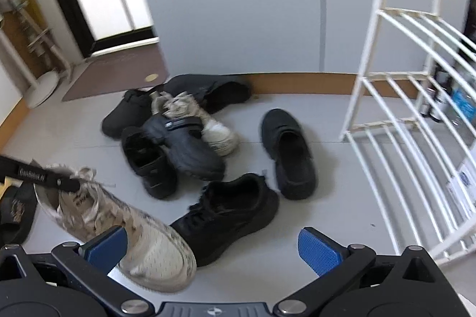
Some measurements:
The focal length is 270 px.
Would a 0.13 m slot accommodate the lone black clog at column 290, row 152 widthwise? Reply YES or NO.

YES.

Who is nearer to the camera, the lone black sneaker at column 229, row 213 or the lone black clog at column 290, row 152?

The lone black sneaker.

